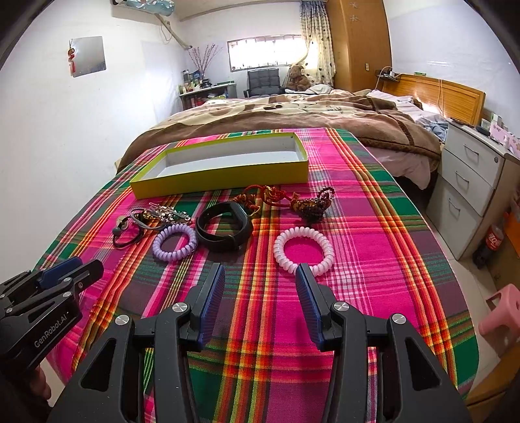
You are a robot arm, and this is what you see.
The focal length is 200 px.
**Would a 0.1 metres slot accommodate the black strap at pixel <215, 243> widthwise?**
Yes

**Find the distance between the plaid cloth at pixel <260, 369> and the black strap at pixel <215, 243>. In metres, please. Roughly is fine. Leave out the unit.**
0.11

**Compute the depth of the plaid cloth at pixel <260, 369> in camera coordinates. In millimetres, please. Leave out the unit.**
100

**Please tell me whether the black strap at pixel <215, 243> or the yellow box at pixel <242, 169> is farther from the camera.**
yellow box

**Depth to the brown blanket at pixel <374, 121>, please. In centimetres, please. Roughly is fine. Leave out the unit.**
79

